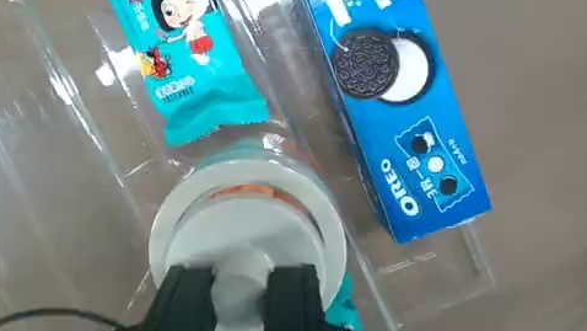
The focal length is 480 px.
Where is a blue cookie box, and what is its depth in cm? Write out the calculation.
Pixel: (404, 182)
Edges: (339, 102), (445, 65)
Apparent span = √((445 - 339)² + (102 - 65)²) = 112 px
Physical span ≈ 6.3 cm
Distance = focal length × physical span / apparent span = 480 × 6.3 / 112 = 27.0 cm
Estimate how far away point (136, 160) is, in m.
0.36
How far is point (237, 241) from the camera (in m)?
0.16
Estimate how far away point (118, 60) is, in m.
0.35
